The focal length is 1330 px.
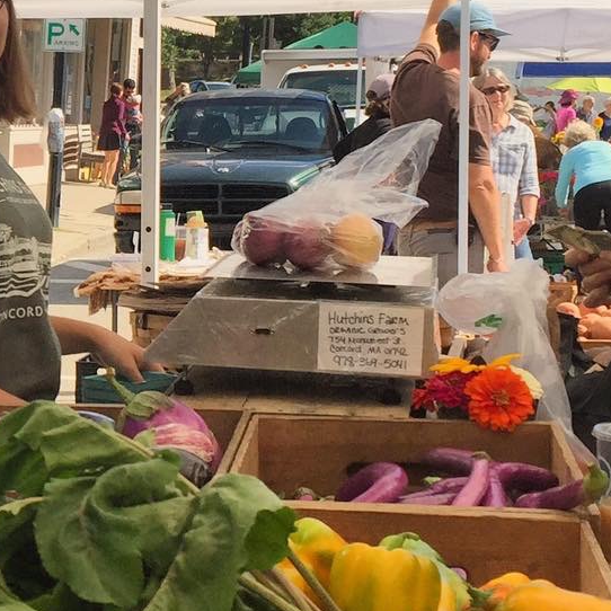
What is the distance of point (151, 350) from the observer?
3282 millimetres

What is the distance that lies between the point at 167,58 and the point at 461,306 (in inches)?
1497

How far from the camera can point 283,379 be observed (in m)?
3.44

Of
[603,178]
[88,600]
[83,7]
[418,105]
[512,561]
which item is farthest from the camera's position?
[83,7]

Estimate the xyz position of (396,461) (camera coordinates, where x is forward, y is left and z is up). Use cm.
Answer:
(289, -20, -34)

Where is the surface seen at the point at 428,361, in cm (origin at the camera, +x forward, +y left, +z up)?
(322, -30, -13)

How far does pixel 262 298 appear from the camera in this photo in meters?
3.35

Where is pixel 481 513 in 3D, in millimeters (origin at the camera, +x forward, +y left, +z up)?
(2197, -289, -342)

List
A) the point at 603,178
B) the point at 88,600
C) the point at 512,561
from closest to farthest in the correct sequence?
the point at 88,600 → the point at 512,561 → the point at 603,178

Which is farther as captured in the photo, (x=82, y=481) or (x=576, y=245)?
(x=576, y=245)

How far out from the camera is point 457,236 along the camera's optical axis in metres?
6.70

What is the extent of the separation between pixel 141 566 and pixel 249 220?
2.42 m

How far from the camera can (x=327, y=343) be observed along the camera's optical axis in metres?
3.27

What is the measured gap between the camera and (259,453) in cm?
285

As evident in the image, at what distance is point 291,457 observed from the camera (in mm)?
2859

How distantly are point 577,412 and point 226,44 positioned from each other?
5380 centimetres

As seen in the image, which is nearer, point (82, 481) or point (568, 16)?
point (82, 481)

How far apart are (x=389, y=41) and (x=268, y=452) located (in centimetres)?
1149

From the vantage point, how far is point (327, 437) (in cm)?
287

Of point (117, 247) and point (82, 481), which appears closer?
point (82, 481)

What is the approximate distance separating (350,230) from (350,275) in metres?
0.13

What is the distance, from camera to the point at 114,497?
1.26 metres

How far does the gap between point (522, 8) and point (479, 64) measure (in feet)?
20.5
